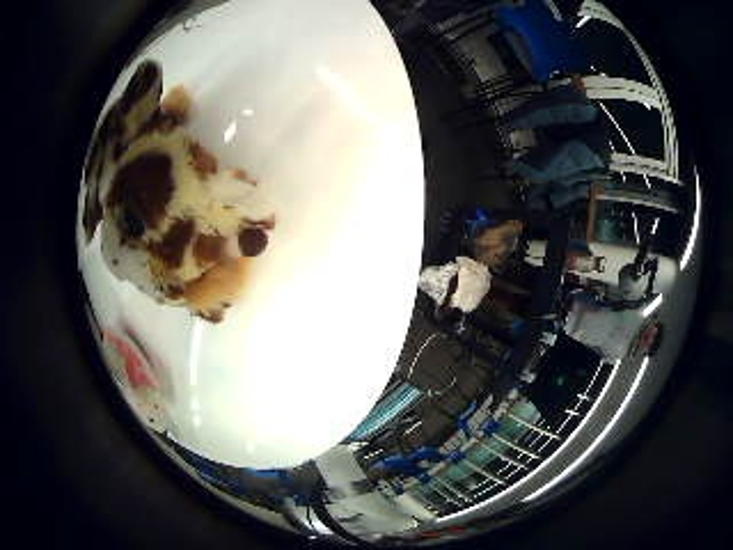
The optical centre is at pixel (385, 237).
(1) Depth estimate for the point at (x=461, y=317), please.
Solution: About 1098 mm from the camera.
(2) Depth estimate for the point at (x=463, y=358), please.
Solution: About 1873 mm from the camera.
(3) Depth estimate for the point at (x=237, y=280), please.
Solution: About 87 mm from the camera.
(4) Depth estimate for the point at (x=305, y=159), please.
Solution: About 102 mm from the camera.
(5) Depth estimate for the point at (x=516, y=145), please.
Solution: About 1699 mm from the camera.
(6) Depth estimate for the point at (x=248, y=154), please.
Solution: About 81 mm from the camera.
